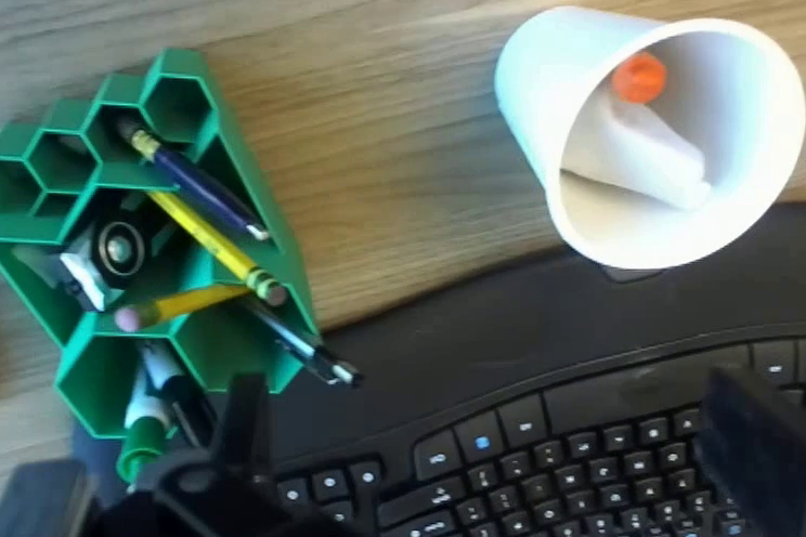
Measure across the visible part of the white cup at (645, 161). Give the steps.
Real size ≈ 8.4 cm
Edges: (636, 268), (657, 22)
Size in the image = √((657 − 636)² + (268 − 22)²) = 247 px
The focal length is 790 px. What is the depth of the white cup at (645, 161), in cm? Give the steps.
Distance from the camera = focal length × real size / size in the image = 790 × 8.4 / 247 = 26.9 cm
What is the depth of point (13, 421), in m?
0.415
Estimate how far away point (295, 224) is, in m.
0.379
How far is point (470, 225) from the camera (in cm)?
38.9
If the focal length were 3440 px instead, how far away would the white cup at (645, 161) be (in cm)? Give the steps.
Distance from the camera = focal length × real size / size in the image = 3440 × 8.4 / 247 = 117.0 cm
